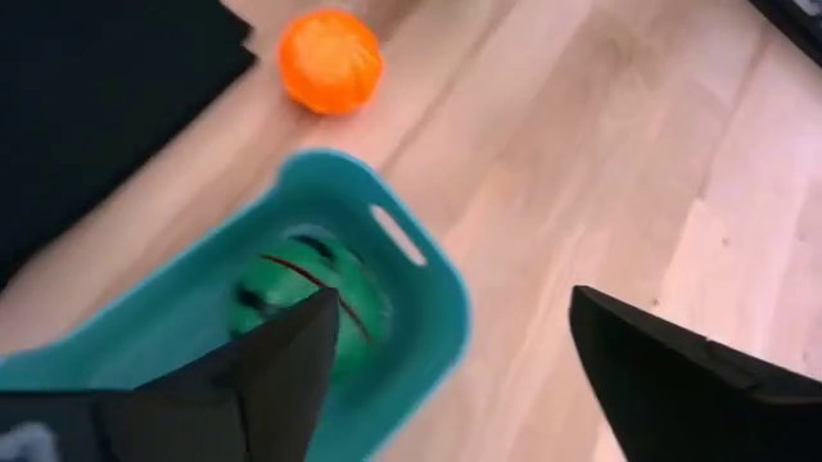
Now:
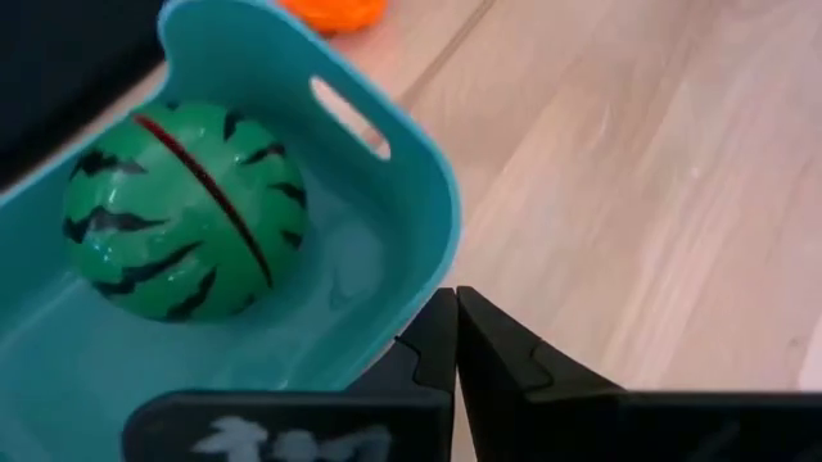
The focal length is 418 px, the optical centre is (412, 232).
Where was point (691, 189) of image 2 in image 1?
[574, 243]
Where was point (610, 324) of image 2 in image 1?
[517, 338]
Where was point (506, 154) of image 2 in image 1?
[454, 217]
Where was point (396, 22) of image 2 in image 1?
[376, 107]
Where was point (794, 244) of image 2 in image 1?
[632, 282]
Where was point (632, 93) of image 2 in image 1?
[542, 171]
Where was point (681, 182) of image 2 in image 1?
[568, 239]
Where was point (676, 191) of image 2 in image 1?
[565, 245]
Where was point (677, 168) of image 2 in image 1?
[567, 229]
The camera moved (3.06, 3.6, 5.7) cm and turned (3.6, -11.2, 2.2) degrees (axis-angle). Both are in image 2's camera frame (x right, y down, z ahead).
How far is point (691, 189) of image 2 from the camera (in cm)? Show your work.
In image 1: (574, 243)
Lens distortion: small
Corrected for the turn = (574, 243) rotated by (-3.6, 11.2, -2.2) degrees = (679, 263)
Shift in y = 263 − 189 = 74 px
Pixels from centre = 263 − 232 = 31 px
Depth = (focal length × move down − pixels from centre × move ahead) ÷ shift = (418 × 3.6 − 31 × 5.7) ÷ 74 = (1504.8 − 176.7) ÷ 74 = 1328.1 ÷ 74 = 17.9 cm
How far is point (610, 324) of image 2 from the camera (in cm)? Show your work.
In image 1: (517, 338)
Lens distortion: small
Corrected for the turn = (517, 338) rotated by (-3.6, 11.2, -2.2) degrees = (618, 369)
Shift in y = 369 − 324 = 45 px
Pixels from centre = 369 − 232 = 137 px
Depth = (focal length × move down − pixels from centre × move ahead) ÷ shift = (418 × 3.6 − 137 × 5.7) ÷ 45 = (1504.8 − 780.9) ÷ 45 = 723.9 ÷ 45 = 16.1 cm
